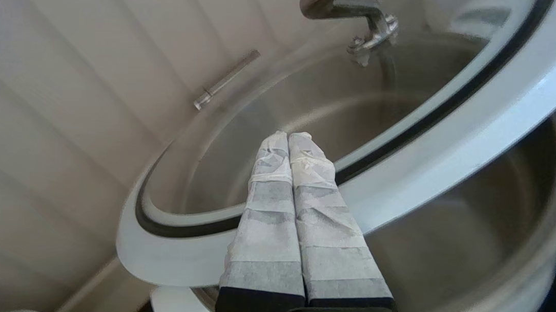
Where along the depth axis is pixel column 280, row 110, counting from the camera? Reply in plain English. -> Along the camera's viewing axis, pixel column 280, row 110 is 0.416 meters out.
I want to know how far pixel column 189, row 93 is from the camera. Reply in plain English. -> The z-distance from the camera to pixel column 189, row 93 is 0.445 meters.
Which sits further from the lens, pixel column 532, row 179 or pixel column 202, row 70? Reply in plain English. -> Of the pair pixel column 202, row 70 and pixel column 532, row 179, the one farther out is pixel column 202, row 70.
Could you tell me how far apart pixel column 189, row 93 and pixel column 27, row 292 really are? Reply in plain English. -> Straight-line distance, pixel column 189, row 93 to pixel column 27, row 292: 0.333 meters.
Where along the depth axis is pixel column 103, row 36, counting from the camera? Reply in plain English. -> The camera sees pixel column 103, row 36 at a depth of 0.359 meters.
